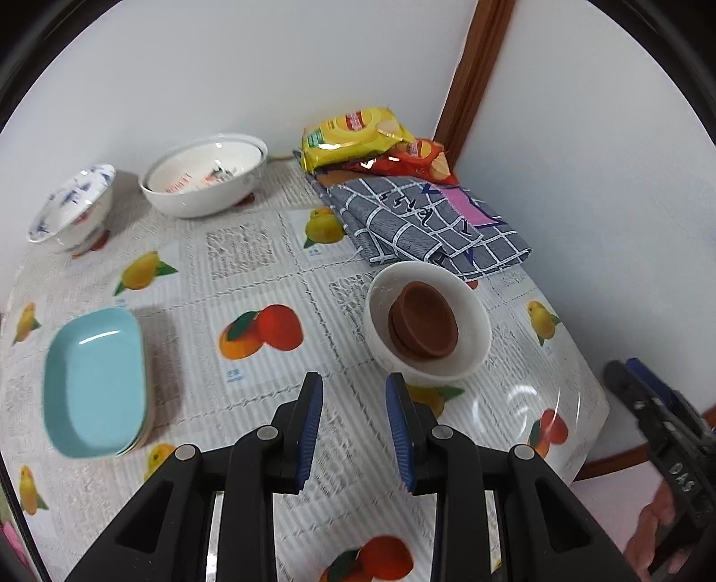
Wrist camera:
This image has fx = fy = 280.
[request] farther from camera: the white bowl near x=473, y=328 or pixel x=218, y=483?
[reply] white bowl near x=473, y=328
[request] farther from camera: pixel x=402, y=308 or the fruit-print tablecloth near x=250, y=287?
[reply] fruit-print tablecloth near x=250, y=287
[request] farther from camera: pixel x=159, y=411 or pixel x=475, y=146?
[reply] pixel x=475, y=146
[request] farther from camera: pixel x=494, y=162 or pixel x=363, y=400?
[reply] pixel x=494, y=162
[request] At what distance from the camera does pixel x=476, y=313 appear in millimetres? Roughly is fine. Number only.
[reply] 251
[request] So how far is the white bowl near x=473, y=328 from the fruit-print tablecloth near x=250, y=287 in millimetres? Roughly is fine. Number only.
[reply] 233
